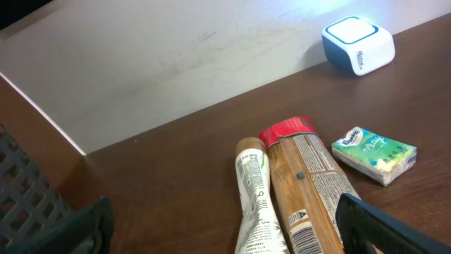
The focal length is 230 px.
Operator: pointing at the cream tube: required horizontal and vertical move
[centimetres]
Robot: Jog 3.3 cm to the right and 11.5 cm down.
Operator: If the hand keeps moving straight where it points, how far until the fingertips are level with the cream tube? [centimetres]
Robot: About 7.8 cm along the axis.
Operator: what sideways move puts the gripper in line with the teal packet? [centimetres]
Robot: Roughly 16.8 cm to the right for the teal packet.
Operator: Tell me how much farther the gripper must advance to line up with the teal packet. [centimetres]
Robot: Approx. 14.4 cm.
